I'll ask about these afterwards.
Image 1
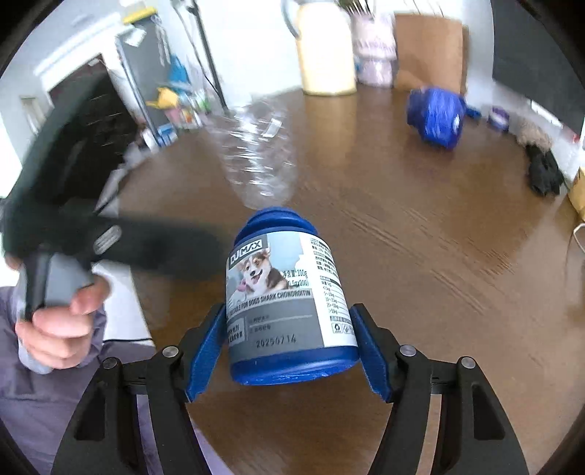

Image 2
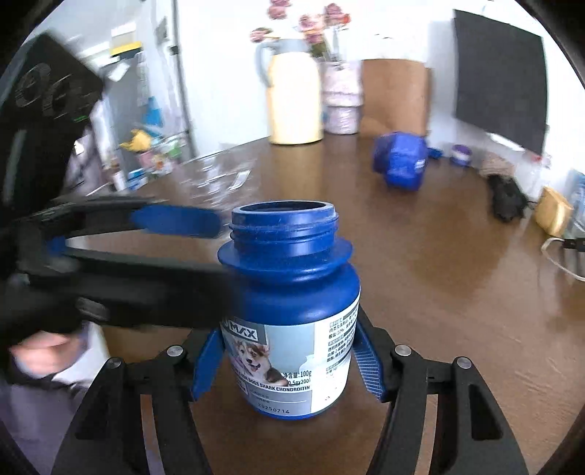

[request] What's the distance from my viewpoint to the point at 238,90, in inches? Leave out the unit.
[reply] 36.3
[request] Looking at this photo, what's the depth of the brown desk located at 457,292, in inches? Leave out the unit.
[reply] 6.4
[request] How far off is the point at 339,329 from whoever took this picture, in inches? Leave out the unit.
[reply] 3.1
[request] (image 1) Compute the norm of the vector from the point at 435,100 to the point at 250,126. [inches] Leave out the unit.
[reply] 9.5
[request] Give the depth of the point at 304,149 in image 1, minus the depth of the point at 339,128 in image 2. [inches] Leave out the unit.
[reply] -12.9
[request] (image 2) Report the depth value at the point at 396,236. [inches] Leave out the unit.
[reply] 9.0
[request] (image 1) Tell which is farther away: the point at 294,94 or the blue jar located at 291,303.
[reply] point at 294,94
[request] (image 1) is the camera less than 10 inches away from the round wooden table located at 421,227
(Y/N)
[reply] Y.
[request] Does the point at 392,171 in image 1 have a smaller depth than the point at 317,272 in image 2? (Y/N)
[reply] N.
